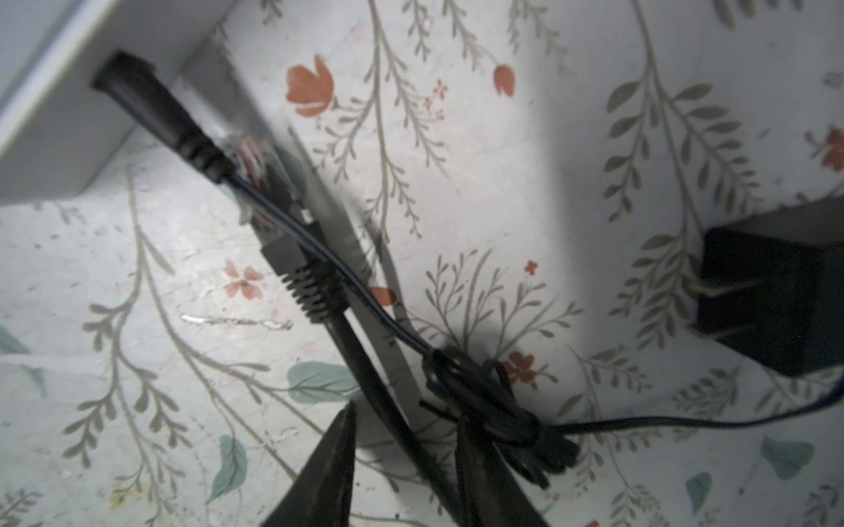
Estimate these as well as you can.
1. Which side of the fingers is the black power plug @ (150, 109) on, and how far over?
Roughly 44 mm left for the black power plug @ (150, 109).
